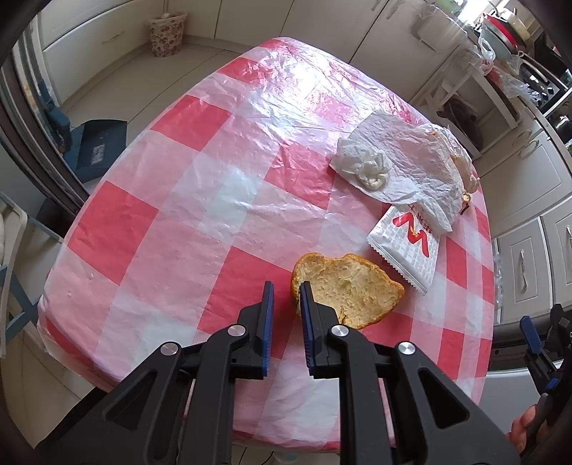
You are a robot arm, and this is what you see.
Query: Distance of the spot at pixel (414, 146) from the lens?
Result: approximately 0.224 m
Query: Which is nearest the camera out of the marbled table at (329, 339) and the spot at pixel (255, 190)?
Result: can't see any marbled table
